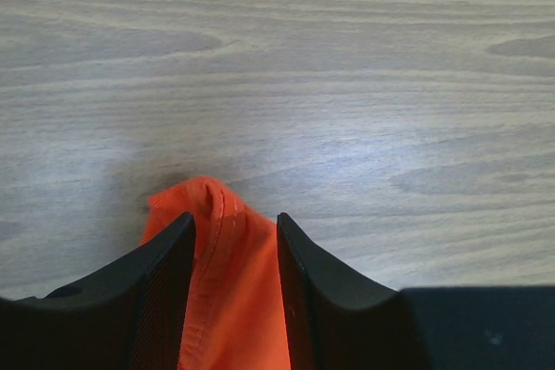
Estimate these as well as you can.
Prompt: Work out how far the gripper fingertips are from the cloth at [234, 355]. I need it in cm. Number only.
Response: 5.6

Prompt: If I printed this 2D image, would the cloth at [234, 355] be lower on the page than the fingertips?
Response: yes

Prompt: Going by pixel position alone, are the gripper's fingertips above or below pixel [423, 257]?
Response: above

